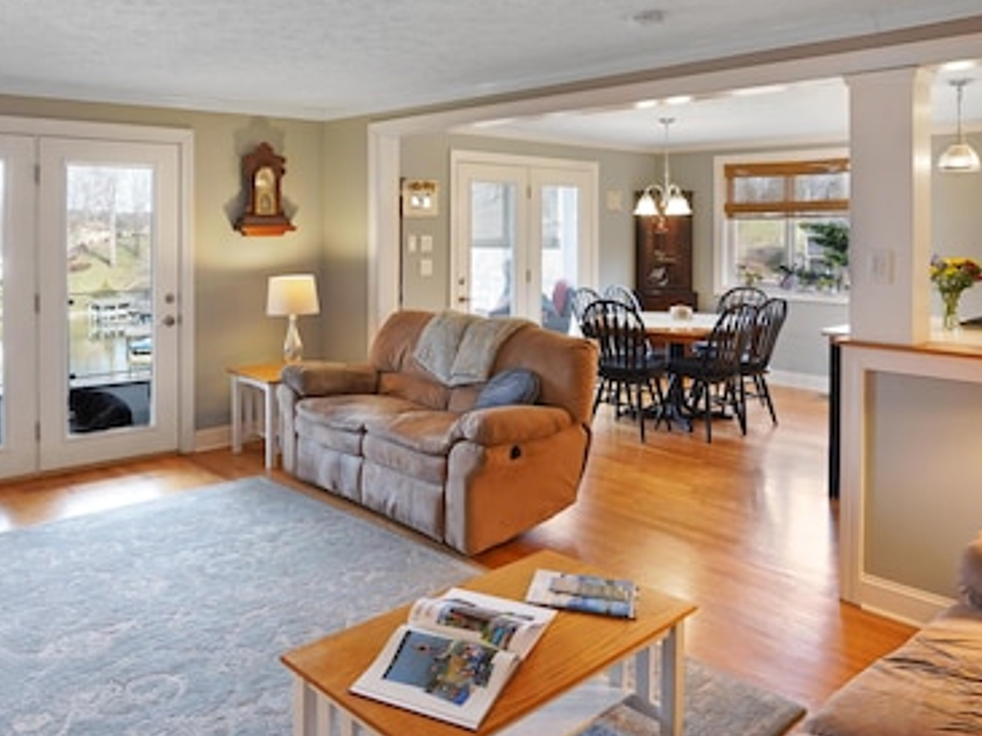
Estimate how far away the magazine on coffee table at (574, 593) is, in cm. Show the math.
Opposite edges: (529, 586), (637, 601)
Physical size ≈ 30.0 cm
Size in pixels = √((637 − 529)² + (601 − 586)²) = 109 px
Focal length ≈ 870 px
Depth = focal length × physical size / size in pixels = 870 × 30.0 / 109 = 239.4 cm
